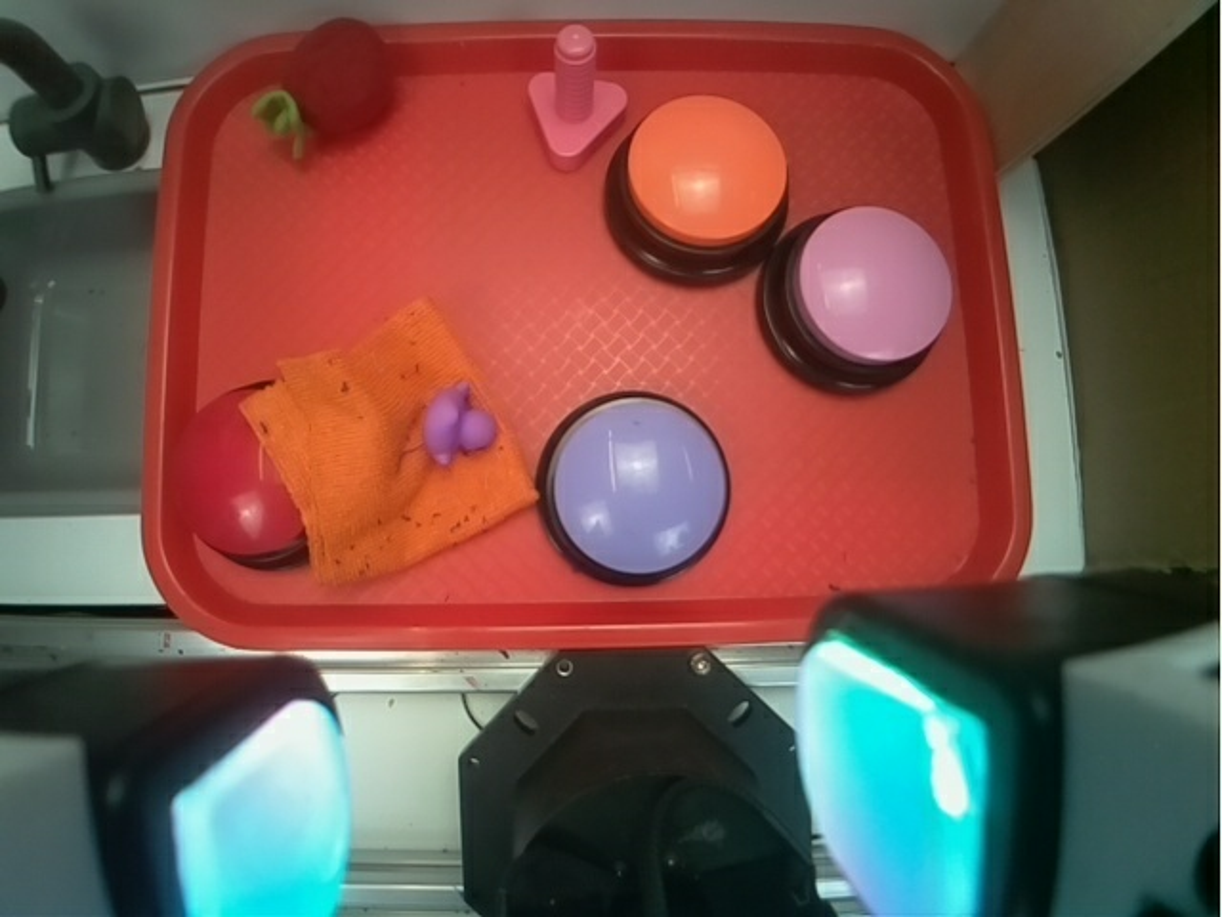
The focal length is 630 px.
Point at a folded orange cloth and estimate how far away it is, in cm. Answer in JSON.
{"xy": [380, 447], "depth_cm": 24.7}
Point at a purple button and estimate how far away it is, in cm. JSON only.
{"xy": [634, 484], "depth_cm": 25.5}
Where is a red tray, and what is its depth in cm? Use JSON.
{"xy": [575, 251], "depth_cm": 29.8}
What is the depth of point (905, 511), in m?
0.293
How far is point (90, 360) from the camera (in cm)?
29.5
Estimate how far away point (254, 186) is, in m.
0.299
